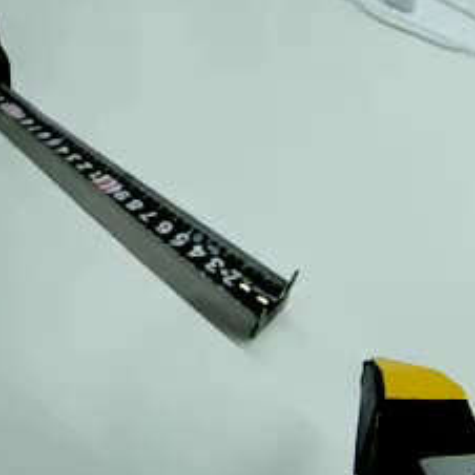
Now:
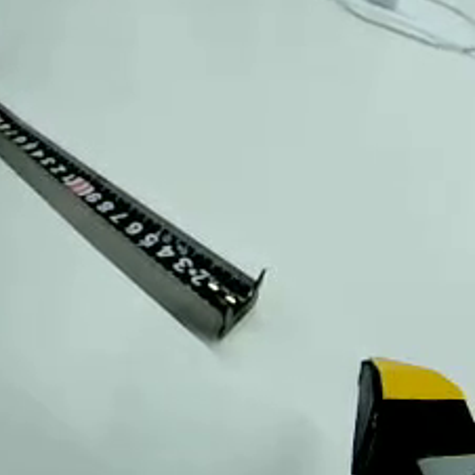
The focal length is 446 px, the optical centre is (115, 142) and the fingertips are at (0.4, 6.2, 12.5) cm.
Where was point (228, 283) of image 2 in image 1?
[261, 283]
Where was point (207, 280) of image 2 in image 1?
[239, 281]
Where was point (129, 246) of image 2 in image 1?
[159, 245]
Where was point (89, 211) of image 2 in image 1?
[117, 208]
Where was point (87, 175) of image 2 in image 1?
[114, 173]
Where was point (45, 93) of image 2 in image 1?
[58, 87]
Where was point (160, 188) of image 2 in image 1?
[187, 185]
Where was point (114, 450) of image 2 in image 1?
[114, 450]
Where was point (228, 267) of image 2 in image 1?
[260, 268]
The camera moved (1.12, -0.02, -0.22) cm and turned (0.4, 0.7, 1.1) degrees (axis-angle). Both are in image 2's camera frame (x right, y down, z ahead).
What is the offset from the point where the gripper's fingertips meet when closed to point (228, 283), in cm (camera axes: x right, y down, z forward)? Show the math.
In image 1: (261, 283)
Lens distortion: too large to triangulate
Estimated depth: about 17.0 cm
Right of the camera: about 4.6 cm
Down from the camera: about 5.7 cm
From the fingertips = (right, down, depth) - fingertips = (4.6, 5.7, 17.0) - (0.4, 6.2, 12.5) = (4.2, -0.5, 4.5) cm
Would closing now pinch that exact spot? no
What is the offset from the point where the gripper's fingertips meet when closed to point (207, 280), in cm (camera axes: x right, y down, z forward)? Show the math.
In image 1: (239, 281)
Lens distortion: too large to triangulate
Estimated depth: about 17.3 cm
Right of the camera: about 3.7 cm
Down from the camera: about 5.6 cm
From the fingertips = (right, down, depth) - fingertips = (3.7, 5.6, 17.3) - (0.4, 6.2, 12.5) = (3.3, -0.6, 4.8) cm
Would closing now pinch that exact spot? no
